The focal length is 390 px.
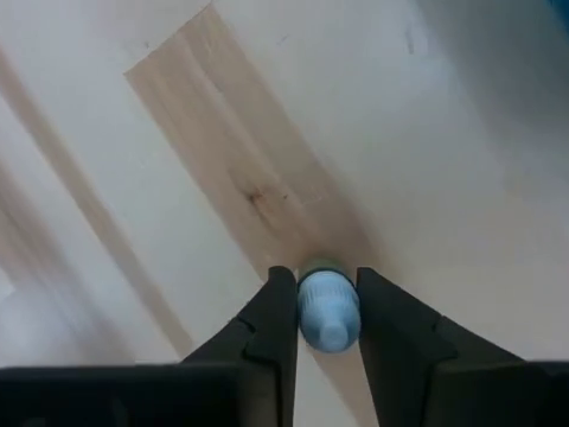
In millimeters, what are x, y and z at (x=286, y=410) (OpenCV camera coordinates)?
(0, 38, 75)

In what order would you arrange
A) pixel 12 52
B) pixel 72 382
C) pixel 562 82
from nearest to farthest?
pixel 72 382
pixel 562 82
pixel 12 52

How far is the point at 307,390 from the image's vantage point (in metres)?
0.139

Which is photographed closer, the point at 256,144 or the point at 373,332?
the point at 373,332

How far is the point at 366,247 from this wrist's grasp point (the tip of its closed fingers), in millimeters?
26

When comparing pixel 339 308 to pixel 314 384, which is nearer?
pixel 339 308

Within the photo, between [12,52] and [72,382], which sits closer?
[72,382]

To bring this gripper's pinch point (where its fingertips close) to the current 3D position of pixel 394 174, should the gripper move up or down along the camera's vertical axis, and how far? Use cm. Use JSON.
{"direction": "up", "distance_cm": 3.2}

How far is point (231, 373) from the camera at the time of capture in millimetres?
36

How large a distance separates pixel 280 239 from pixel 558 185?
0.088 metres

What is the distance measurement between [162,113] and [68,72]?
0.125 feet

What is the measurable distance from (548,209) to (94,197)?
0.153 m

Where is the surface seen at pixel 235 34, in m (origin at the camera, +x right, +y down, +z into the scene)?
(-0.016, -0.058, 0.125)

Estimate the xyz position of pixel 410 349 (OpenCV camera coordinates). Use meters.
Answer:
(0.022, 0.023, 0.065)

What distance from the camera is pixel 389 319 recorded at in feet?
0.247

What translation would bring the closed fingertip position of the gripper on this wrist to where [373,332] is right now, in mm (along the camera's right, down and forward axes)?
(8, 7, -25)

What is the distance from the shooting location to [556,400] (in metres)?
0.036

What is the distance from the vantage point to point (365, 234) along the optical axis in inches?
5.03

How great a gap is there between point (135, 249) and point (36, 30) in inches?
3.34

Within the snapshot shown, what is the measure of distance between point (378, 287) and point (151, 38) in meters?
0.109

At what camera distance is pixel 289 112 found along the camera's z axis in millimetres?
126

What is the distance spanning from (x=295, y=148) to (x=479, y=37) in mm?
64

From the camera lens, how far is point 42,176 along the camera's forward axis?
0.472 feet

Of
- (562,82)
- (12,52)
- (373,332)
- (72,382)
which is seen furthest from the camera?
(12,52)

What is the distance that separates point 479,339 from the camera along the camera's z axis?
6.5 cm

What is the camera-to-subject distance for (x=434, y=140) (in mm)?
120

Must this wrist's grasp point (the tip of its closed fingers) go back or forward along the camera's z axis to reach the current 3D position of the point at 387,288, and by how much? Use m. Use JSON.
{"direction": "back", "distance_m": 0.020}
